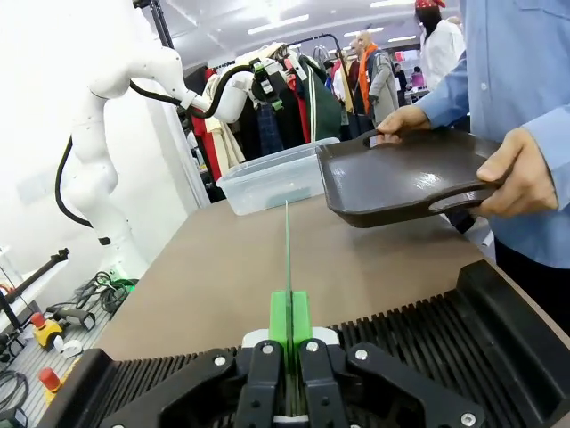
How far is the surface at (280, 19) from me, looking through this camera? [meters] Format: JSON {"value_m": 4.75}
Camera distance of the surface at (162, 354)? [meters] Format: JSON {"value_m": 0.37}
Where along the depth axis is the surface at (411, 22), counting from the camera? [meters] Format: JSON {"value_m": 6.18}
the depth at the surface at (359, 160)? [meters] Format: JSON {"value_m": 0.60}
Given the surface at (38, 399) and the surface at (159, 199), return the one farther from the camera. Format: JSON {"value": "surface at (159, 199)"}
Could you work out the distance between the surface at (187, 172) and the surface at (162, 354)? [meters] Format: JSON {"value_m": 1.94}
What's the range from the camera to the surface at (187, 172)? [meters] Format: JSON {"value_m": 2.16}
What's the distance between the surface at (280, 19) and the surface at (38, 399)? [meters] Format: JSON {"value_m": 5.77}
